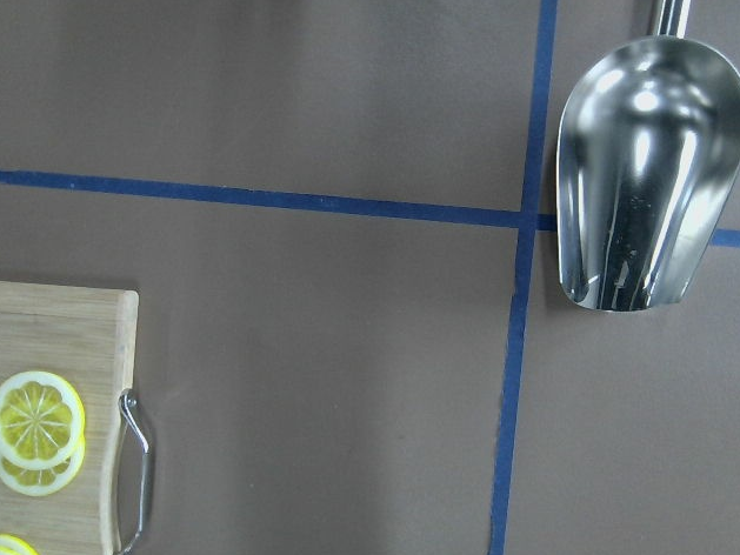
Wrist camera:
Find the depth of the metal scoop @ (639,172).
0.291 metres.

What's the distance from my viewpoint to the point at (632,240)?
0.298 metres.

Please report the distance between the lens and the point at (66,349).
0.331 metres.

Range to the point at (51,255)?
0.349 metres.

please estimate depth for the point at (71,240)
0.348 metres.

